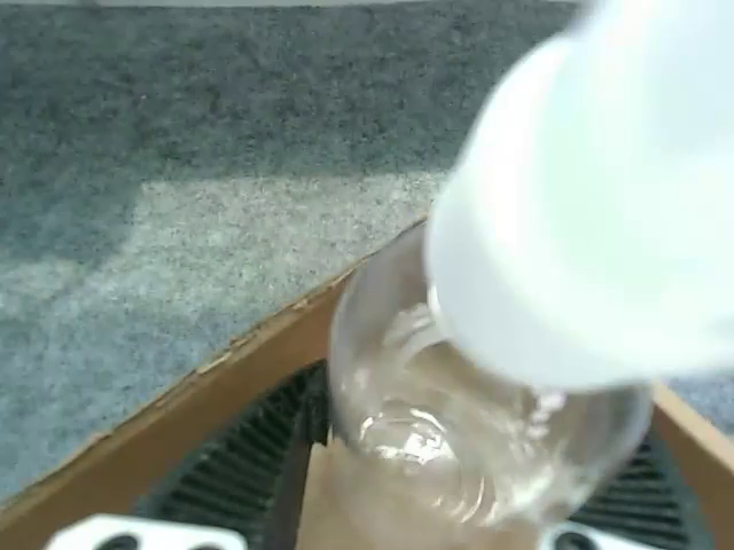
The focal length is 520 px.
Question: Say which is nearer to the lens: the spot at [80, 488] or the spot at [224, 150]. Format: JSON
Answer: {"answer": "spot at [80, 488]"}

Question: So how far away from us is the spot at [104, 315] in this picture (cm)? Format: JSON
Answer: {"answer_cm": 15.4}

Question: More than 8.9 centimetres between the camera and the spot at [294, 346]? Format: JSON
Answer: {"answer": true}

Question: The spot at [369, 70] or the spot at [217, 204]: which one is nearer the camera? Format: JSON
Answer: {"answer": "spot at [217, 204]"}

